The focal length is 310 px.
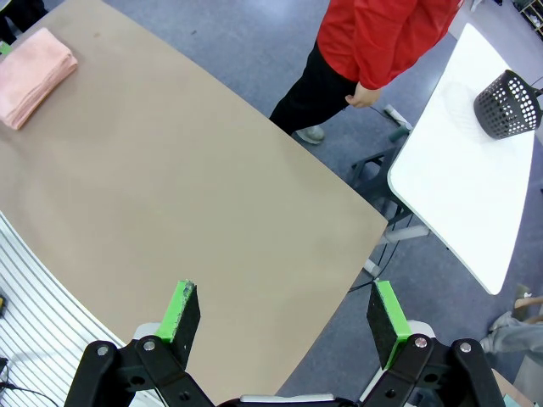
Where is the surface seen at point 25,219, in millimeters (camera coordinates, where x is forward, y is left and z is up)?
(537, 563, -22)

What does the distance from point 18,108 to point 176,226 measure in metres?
0.50

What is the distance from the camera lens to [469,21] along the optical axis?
2.17 metres

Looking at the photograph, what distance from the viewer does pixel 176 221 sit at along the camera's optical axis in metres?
0.63

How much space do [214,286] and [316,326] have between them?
24.4 centimetres

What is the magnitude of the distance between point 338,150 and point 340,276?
1232 millimetres

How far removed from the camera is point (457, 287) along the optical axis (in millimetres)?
1812

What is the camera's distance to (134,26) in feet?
2.27

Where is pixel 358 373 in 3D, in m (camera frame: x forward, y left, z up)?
(1.550, -0.496, -0.946)

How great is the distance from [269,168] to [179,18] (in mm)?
1704

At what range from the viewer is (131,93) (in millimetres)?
655

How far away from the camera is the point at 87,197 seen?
587 mm

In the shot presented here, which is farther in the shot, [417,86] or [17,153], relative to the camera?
[417,86]

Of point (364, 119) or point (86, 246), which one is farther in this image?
point (364, 119)

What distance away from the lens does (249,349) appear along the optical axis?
0.61 meters

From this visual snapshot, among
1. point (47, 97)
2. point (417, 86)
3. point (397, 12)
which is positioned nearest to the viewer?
point (397, 12)

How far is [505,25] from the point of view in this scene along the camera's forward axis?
2.37 m

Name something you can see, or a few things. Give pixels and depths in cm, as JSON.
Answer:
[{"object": "towel", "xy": [34, 75], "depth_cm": 54.6}]
